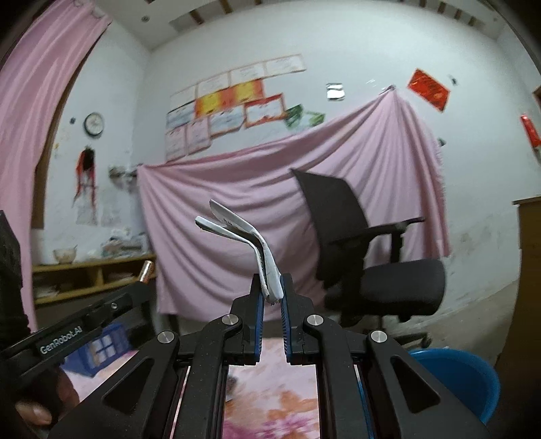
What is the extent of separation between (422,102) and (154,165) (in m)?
2.01

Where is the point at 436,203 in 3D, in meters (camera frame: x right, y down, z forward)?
(0.906, -0.117, 0.844)

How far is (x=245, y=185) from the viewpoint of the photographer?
1178 millimetres

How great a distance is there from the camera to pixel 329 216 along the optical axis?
2.471 feet

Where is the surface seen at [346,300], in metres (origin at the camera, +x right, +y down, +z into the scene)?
(0.230, 0.220, 0.549)

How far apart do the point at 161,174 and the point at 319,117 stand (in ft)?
3.70

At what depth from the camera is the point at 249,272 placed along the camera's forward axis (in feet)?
3.73

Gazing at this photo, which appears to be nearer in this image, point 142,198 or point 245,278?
point 245,278

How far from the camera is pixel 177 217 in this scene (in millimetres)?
1233

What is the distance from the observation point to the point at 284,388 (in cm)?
23.2

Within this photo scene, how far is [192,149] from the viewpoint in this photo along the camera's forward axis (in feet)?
4.37

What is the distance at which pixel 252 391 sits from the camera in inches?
9.40

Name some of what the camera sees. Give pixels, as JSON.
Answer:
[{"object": "blue bin", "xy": [466, 375]}, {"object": "floral tablecloth", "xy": [270, 405]}]

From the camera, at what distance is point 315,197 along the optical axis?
76.0 centimetres

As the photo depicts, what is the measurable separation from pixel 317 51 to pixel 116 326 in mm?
1913

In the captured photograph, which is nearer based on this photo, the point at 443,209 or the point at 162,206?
the point at 443,209

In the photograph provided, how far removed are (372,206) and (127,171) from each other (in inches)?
69.24

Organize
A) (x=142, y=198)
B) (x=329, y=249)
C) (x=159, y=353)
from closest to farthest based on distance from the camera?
(x=159, y=353)
(x=329, y=249)
(x=142, y=198)
